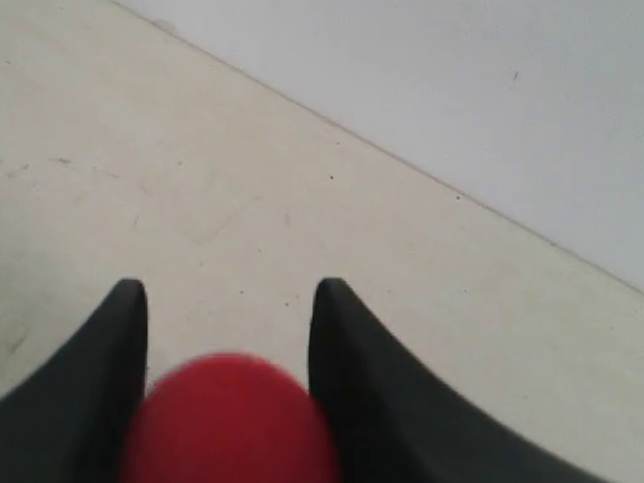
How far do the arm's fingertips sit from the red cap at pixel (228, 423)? 2.9 cm
